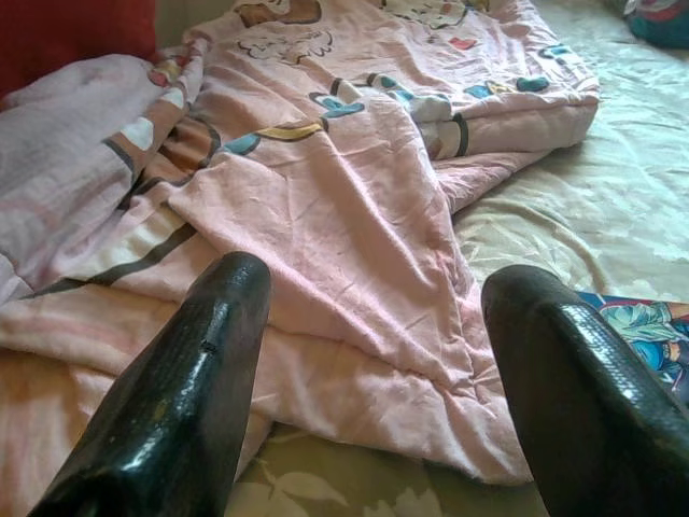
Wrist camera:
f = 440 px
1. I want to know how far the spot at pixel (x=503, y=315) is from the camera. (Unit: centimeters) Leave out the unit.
9.3
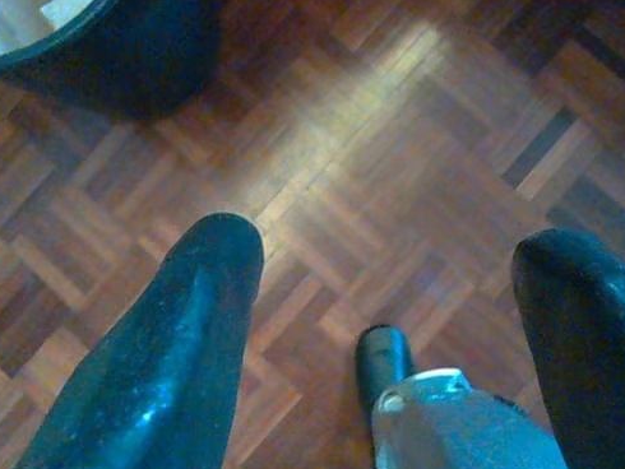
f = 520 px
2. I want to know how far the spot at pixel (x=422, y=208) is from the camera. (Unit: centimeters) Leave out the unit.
64.4
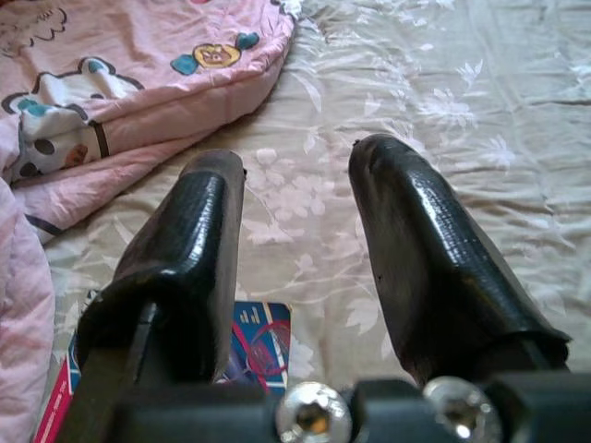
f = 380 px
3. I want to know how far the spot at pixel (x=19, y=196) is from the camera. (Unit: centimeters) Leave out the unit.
43.2
